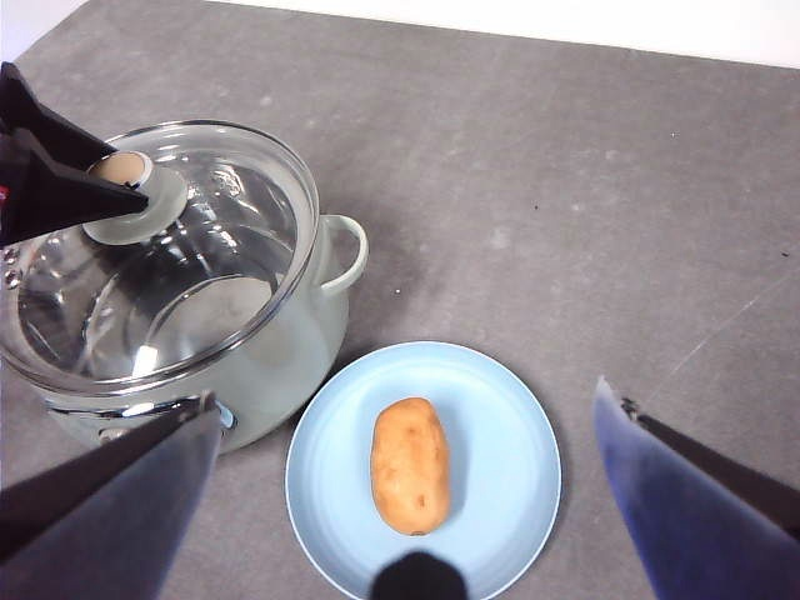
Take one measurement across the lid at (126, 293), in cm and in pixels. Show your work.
Actual size ≈ 23.9 cm
Edge pixels: (37, 384), (277, 141)
Size in the image = √((277 − 37)² + (384 − 141)²) = 342 px
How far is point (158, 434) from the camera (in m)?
0.102
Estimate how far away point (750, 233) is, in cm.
52.3
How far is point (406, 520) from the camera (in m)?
0.376
